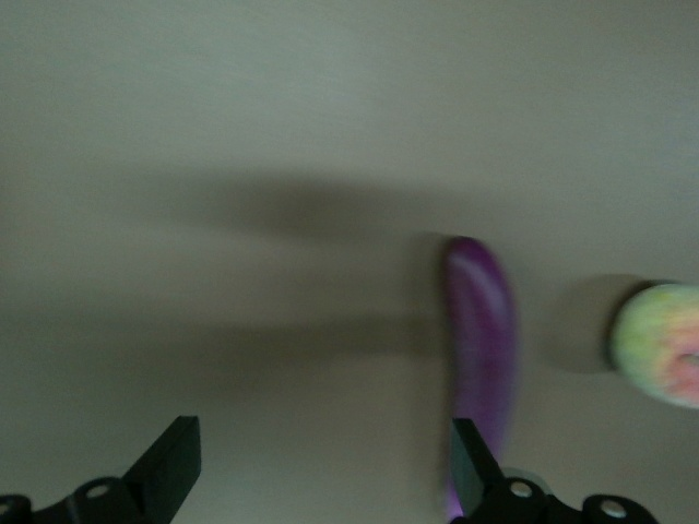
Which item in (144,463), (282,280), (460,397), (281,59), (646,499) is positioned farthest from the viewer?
(646,499)

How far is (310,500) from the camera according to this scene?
1.050 ft

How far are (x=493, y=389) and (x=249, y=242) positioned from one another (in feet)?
0.588

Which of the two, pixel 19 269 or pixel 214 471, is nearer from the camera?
pixel 19 269

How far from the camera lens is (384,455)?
1.038 feet

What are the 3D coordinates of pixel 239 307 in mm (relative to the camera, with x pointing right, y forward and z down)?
(-72, 268, 26)

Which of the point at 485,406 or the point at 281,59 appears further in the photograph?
the point at 485,406

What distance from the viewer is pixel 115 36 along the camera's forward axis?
21.6cm

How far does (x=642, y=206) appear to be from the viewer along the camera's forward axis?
282 mm

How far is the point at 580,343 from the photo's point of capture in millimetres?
309

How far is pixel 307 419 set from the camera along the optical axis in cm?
29.8

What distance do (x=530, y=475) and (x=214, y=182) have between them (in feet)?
1.073

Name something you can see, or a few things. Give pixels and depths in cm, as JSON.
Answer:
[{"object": "eggplant", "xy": [478, 328], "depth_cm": 25.9}]

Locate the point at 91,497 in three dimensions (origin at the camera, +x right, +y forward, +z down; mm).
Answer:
(-63, 100, 55)

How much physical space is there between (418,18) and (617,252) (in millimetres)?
203

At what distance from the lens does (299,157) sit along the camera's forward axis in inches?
9.68

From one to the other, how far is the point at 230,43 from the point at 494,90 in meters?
0.151

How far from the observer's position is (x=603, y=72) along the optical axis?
253mm
